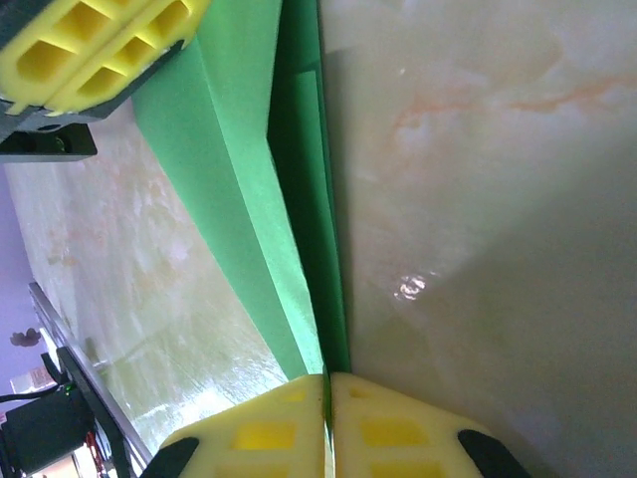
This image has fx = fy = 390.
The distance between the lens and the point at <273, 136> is 3.5 in.
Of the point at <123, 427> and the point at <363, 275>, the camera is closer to the point at <363, 275>.
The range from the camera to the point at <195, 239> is 5.3 in.
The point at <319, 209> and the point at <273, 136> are 0.8 in apart.
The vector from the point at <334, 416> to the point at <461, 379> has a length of 0.9 in.
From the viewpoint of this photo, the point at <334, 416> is 2.8 in away.
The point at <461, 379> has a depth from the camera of 2.7 in.
